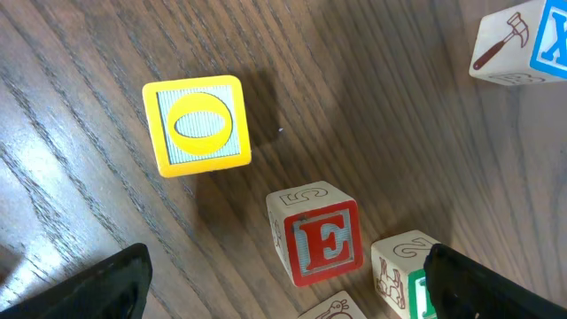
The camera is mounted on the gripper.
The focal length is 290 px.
- Starting at the pale wooden cube at (400, 252) and applying the offset to the red-faced cube at (312, 211) twice, on which side of the red-faced cube at (312, 211) do you land, left or right?
- Left.
- In a horizontally mirrored copy of this shot, the pale wooden cube at (400, 252) sits on which side of the red-faced cube at (312, 211), left or right?
- Left.
